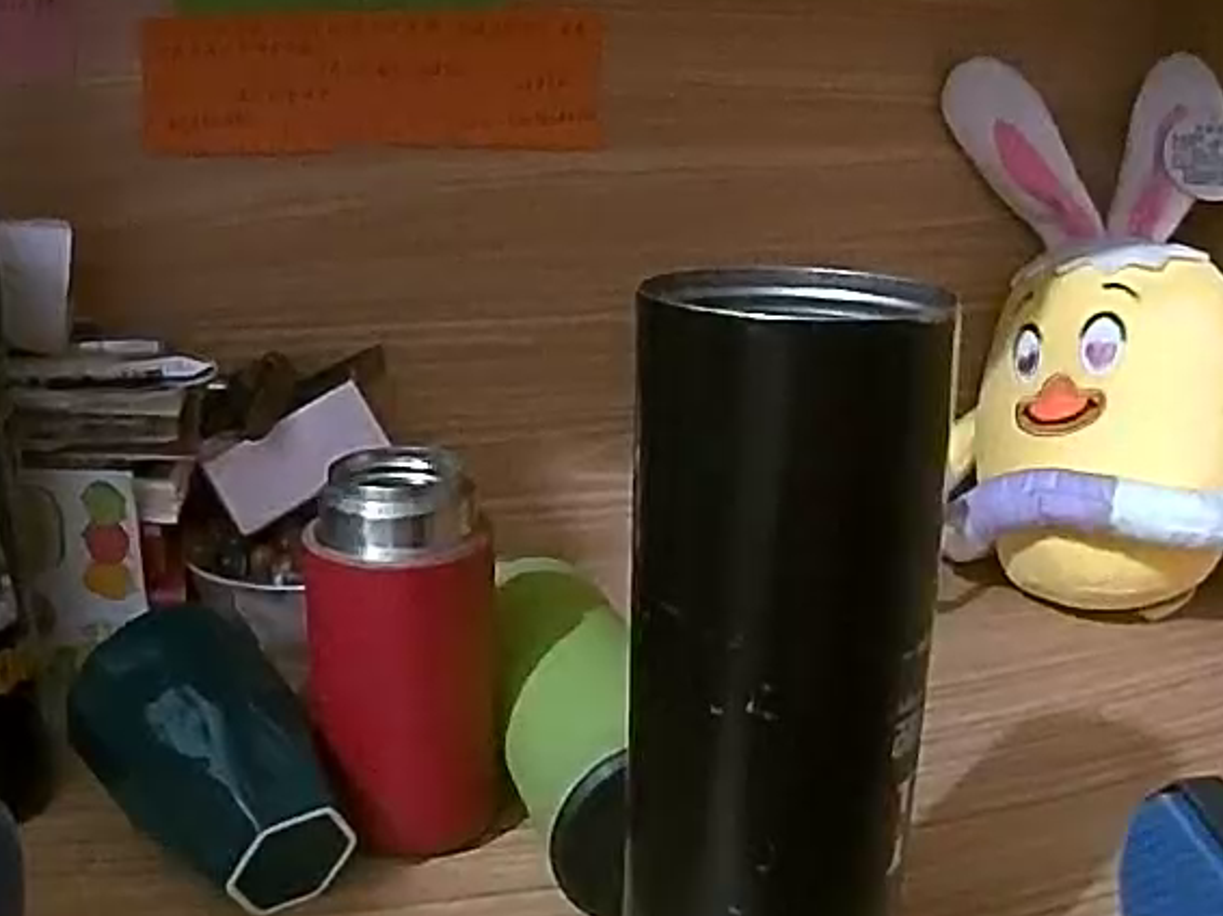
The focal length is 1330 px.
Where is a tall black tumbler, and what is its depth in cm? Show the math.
Pixel: (778, 705)
Edges: (628, 705), (921, 730)
Size in pixels = √((921 - 628)² + (730 - 705)²) = 294 px
Physical size ≈ 6.0 cm
Depth = focal length × physical size / size in pixels = 1330 × 6.0 / 294 = 27.1 cm
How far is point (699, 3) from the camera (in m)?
0.608
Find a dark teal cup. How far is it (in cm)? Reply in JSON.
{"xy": [206, 746], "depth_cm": 38.5}
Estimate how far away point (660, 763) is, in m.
0.265
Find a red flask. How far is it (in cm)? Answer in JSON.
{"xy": [398, 647], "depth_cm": 40.0}
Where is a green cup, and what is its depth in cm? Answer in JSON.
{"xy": [562, 722], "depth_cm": 40.4}
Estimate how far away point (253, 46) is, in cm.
56.2
